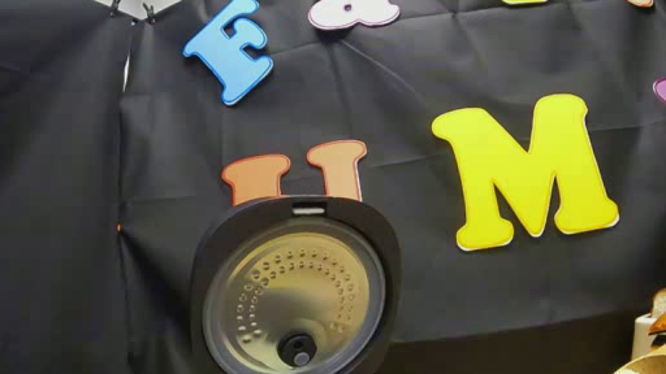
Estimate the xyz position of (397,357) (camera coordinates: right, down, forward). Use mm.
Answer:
(133, 330, 683)

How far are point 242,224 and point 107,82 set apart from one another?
3.003 feet

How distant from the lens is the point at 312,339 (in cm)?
41.0

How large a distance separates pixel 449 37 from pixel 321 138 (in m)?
0.39

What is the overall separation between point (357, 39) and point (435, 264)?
0.57m

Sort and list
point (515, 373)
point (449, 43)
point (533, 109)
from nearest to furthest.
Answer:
point (515, 373), point (533, 109), point (449, 43)

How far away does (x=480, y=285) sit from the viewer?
0.70 meters

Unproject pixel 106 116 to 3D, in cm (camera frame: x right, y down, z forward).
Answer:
(-57.7, -23.4, 96.9)

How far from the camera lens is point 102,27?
103.2 centimetres

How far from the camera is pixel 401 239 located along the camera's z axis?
0.76m

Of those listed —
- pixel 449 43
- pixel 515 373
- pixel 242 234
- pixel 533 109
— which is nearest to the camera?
pixel 242 234

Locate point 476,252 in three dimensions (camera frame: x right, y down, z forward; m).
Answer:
(0.265, 0.119, 0.716)

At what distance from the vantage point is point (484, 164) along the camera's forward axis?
74.8 centimetres

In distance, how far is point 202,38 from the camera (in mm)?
1056

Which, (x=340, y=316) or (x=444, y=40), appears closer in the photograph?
(x=340, y=316)

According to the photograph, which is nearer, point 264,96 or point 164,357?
point 164,357

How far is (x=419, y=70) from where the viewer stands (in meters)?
0.84

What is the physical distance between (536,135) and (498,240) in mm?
237

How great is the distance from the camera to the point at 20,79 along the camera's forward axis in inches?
29.81

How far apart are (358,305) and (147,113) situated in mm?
848

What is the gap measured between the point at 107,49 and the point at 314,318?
42.32 inches

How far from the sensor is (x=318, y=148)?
87.1 centimetres
